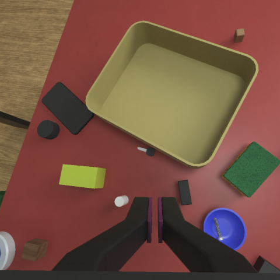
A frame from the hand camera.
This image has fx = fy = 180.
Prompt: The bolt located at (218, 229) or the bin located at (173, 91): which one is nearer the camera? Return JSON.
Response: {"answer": "bolt"}

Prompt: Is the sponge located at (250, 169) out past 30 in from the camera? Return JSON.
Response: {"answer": false}

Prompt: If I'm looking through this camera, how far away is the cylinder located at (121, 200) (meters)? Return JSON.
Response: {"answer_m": 0.37}

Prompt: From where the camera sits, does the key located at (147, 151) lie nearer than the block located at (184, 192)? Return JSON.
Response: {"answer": false}

